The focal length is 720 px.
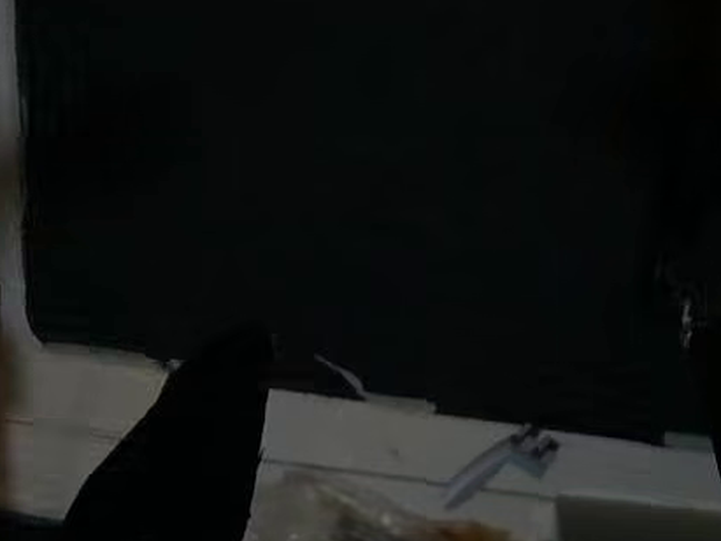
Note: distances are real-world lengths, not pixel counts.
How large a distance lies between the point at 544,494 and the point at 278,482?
26.7cm

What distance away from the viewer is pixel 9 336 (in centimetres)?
79.1

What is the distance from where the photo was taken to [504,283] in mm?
641

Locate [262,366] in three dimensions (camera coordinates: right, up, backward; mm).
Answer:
(-14, -14, -108)

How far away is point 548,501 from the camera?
2.285 ft

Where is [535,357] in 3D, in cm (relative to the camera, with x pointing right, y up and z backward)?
(16.2, -8.0, -66.0)

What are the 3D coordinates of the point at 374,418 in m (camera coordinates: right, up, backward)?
(0.015, -0.144, -0.719)

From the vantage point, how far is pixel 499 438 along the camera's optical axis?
0.693 m

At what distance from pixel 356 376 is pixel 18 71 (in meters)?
0.435

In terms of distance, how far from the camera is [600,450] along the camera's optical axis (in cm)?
66.9

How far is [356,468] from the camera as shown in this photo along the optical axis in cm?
73.7

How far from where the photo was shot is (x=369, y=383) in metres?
0.709

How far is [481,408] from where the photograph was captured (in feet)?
2.268

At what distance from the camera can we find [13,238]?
0.763 metres

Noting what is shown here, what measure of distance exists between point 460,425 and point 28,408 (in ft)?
1.498

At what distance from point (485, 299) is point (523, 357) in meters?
0.067

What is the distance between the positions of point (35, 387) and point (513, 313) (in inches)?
19.86

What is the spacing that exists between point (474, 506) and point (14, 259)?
1.718ft
